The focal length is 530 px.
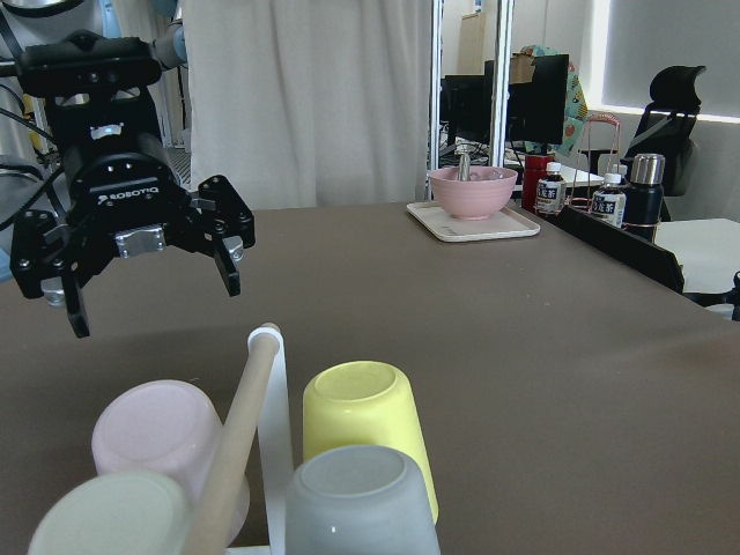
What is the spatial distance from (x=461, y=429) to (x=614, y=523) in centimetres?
14.9

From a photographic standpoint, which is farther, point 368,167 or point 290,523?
point 368,167

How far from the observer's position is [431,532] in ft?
0.730

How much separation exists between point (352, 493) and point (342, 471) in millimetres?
15

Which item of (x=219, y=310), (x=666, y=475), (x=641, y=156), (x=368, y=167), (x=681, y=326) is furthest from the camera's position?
(x=368, y=167)

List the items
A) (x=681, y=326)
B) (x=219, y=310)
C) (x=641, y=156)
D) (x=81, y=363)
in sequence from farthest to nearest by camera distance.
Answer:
(x=641, y=156) → (x=219, y=310) → (x=681, y=326) → (x=81, y=363)

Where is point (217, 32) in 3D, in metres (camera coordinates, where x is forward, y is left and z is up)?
(1.745, 0.501, 0.793)

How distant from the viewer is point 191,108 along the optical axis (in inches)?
70.96

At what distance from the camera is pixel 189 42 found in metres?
1.744

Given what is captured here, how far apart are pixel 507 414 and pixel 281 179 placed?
150.5 cm

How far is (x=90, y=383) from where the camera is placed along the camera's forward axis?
595 millimetres

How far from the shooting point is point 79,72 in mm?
320

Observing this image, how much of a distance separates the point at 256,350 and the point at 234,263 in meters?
0.061

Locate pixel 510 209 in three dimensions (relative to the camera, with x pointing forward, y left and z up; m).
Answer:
(1.232, -0.320, 0.152)

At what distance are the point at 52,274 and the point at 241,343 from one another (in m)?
0.379

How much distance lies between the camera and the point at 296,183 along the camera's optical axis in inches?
74.47

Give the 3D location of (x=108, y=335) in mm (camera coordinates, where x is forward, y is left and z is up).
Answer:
(706, 348, -79)

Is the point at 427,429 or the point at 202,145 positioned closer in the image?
the point at 427,429

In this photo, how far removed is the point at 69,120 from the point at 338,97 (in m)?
1.596

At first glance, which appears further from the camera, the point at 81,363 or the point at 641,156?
the point at 641,156

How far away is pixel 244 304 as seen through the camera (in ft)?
2.602

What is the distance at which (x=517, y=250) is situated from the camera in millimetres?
998

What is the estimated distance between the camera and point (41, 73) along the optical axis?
1.021 ft
